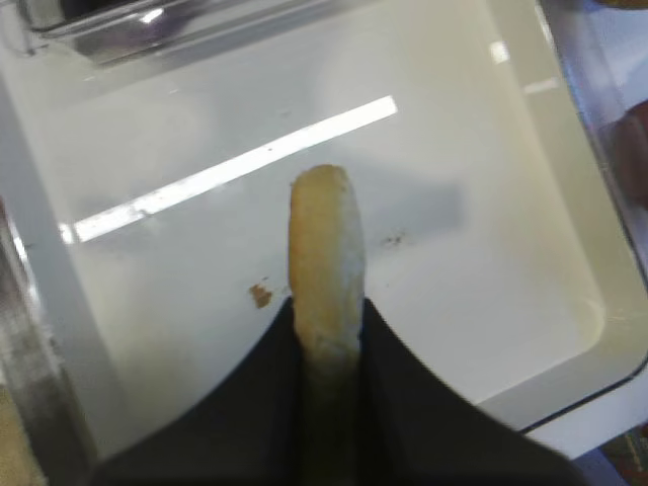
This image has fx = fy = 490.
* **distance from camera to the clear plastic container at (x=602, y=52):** 26.1 cm.
